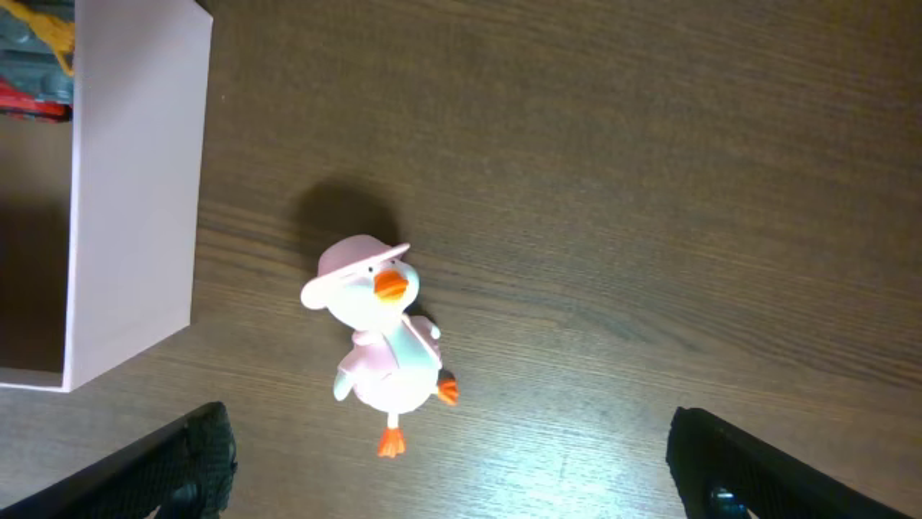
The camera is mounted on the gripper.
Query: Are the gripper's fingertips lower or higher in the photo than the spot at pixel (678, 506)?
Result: The gripper's fingertips are higher in the photo.
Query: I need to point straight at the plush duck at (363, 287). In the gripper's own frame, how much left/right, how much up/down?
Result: Go 5.0 cm to the left and 4.7 cm down.
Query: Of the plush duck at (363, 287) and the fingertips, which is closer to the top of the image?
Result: The plush duck at (363, 287) is closer to the top edge than the fingertips.
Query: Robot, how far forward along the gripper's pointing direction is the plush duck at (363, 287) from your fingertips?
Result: Estimated 14.8 cm.
